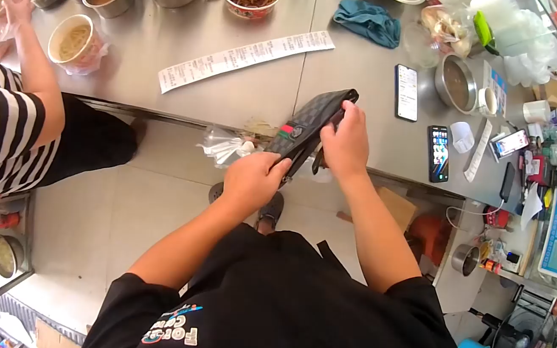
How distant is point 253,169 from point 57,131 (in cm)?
34.7

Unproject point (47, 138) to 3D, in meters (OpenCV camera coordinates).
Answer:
(-0.367, -0.055, 0.296)

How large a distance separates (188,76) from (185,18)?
0.686ft

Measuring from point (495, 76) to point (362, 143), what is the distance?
35.30 inches

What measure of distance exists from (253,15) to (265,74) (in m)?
0.15

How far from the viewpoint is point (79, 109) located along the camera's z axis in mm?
814

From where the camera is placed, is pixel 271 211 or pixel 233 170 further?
pixel 271 211

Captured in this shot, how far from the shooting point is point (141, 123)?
1179 mm

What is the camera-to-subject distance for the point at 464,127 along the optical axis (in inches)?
25.68

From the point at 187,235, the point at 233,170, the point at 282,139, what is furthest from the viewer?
the point at 282,139

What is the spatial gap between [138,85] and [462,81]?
1.02 metres

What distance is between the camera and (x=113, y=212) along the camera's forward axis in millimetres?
1204

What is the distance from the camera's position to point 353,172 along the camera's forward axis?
418 mm

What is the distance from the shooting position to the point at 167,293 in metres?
0.29

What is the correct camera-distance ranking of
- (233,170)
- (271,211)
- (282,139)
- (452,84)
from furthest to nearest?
(271,211)
(452,84)
(282,139)
(233,170)

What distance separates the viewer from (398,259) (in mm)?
358

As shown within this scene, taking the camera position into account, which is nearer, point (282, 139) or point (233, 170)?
point (233, 170)

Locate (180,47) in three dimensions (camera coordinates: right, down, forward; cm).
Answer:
(-26.5, -35.1, 63.2)

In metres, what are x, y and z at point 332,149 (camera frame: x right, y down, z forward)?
(0.090, -0.040, 0.431)

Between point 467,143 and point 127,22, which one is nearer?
point 127,22

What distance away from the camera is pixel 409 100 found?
64.3cm

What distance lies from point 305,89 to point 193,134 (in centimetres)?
85.9

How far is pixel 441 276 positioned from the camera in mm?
1028
